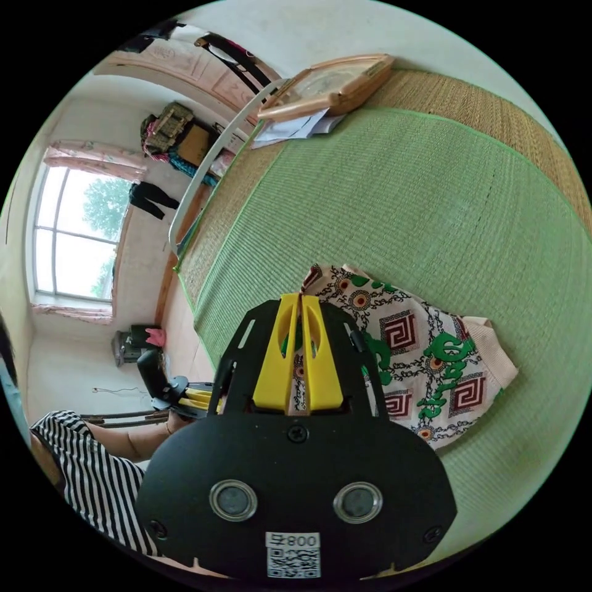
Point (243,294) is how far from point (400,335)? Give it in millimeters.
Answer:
291
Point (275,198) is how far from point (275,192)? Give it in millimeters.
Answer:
21
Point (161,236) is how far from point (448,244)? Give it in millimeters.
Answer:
3092
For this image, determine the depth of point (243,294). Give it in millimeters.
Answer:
346
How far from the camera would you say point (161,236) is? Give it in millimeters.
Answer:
2057
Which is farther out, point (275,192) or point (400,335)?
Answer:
point (275,192)
